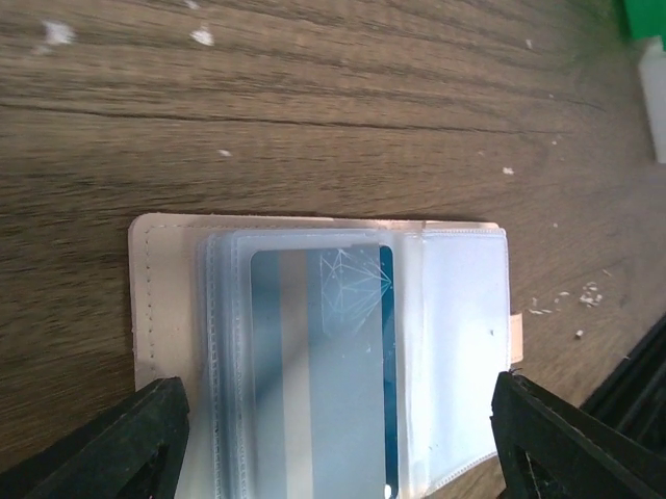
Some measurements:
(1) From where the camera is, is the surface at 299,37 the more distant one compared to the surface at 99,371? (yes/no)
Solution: yes
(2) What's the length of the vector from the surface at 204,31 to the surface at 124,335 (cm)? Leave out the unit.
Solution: 8.0
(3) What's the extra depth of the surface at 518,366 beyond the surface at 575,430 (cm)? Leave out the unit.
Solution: 14.8
